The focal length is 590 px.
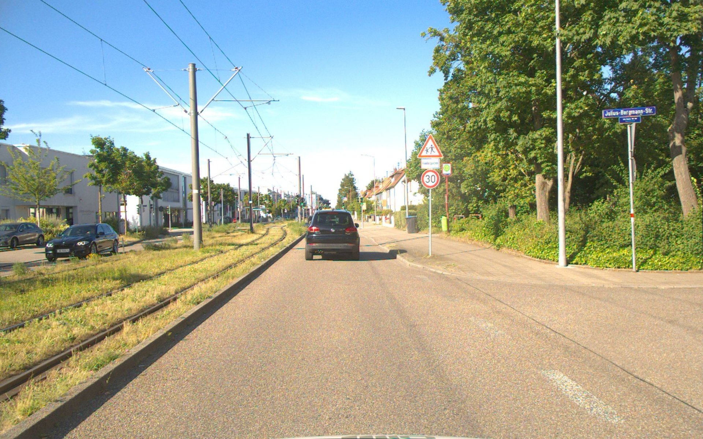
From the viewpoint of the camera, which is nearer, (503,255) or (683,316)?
(683,316)

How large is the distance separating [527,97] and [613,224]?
4.25m

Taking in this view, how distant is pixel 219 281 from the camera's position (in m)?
12.5

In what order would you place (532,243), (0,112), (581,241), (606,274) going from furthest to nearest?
1. (0,112)
2. (532,243)
3. (581,241)
4. (606,274)

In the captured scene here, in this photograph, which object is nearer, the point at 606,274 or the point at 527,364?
the point at 527,364

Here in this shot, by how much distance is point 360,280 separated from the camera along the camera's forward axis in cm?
1401

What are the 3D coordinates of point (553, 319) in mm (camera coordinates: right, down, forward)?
(2863, 1448, 8647)

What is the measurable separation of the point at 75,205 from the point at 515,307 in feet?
178

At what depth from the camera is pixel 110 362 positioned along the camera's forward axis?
5.83m

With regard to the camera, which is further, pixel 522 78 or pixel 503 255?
pixel 503 255

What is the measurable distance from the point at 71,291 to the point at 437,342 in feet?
26.0

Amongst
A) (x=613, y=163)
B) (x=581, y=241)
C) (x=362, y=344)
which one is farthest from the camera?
(x=613, y=163)

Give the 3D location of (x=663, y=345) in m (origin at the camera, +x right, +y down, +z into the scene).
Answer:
(3.59, 1.45, 6.92)

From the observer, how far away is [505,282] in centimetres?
1341

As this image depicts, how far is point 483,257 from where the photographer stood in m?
17.7

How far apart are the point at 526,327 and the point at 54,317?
264 inches

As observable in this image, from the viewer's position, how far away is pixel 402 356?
6511mm

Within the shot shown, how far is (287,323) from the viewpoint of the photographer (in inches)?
333

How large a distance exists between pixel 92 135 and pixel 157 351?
1307 inches

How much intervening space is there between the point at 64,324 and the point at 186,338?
5.97 ft

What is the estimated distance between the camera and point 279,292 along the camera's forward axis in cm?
1186

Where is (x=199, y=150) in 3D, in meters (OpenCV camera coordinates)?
(-6.33, -2.50, 23.66)

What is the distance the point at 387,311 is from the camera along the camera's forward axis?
9.45 meters
